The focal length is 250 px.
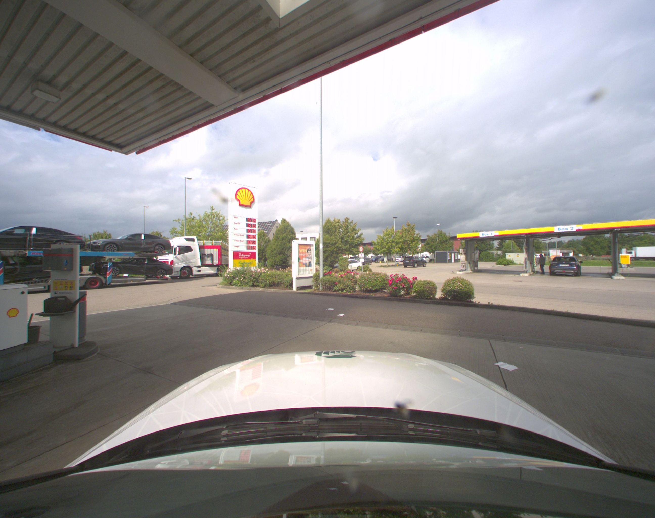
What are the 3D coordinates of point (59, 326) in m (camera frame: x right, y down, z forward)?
(-4.68, 1.17, 4.20)

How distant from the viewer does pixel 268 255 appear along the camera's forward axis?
3402 centimetres

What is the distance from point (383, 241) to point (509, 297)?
28015 mm

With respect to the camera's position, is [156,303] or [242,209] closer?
[156,303]

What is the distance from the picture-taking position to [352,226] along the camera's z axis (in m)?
31.2

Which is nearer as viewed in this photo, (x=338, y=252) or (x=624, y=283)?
(x=624, y=283)

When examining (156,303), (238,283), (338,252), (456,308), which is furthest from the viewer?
(338,252)

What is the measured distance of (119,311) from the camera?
8154mm

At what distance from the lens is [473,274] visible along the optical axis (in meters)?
21.5

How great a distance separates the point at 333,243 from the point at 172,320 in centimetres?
2063

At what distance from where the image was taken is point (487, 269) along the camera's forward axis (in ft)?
92.7

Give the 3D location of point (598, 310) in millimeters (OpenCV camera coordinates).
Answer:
(8298, 1640, 7631)

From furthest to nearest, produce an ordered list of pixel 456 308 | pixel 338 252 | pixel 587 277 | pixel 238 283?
pixel 338 252 → pixel 587 277 → pixel 238 283 → pixel 456 308

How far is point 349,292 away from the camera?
35.0 ft

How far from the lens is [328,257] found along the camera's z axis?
26.7 meters

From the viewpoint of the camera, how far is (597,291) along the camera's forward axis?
1126cm

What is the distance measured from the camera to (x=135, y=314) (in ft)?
25.5

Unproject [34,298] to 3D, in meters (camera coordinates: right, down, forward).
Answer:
(-4.35, 0.59, 3.58)

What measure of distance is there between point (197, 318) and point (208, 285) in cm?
1213

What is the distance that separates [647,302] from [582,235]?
16.6 m

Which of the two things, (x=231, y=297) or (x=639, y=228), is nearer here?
(x=231, y=297)

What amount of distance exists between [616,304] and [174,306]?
15.8m

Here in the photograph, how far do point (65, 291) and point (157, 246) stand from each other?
655 inches
